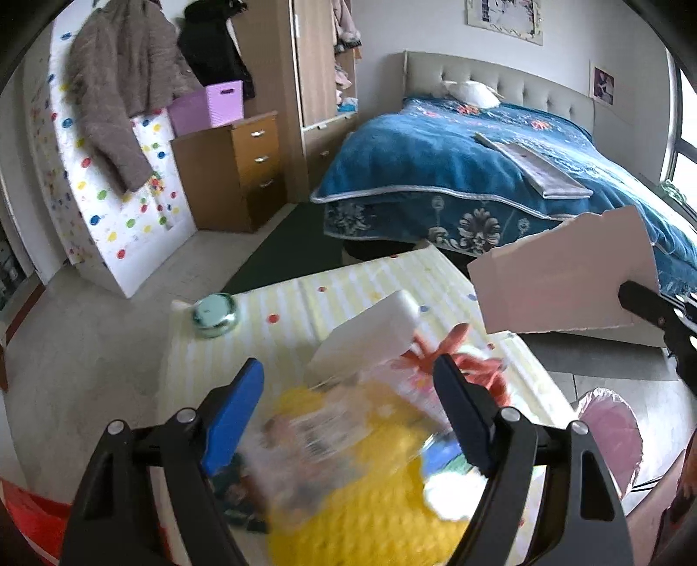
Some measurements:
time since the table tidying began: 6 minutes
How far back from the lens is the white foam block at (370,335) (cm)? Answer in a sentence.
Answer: The white foam block at (370,335) sits 21.0 cm from the camera.
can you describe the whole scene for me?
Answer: a gripper is held over a table with a striped cover and a jumble of items on it, including something bright yellow and a reddish claw-like thing. behind it there's a bed with blue patterned bedding, a wooden cabinet and some clothes hanging up. another black gripper on the right is holding a torn piece of pale pinkish card.
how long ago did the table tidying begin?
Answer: the table tidying began 6 minutes ago.
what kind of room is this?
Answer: it looks like a bedroom.
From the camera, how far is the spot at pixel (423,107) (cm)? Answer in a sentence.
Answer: The distance between the camera and the spot at pixel (423,107) comes out to 134.6 cm.
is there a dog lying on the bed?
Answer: no, there's no dog there.
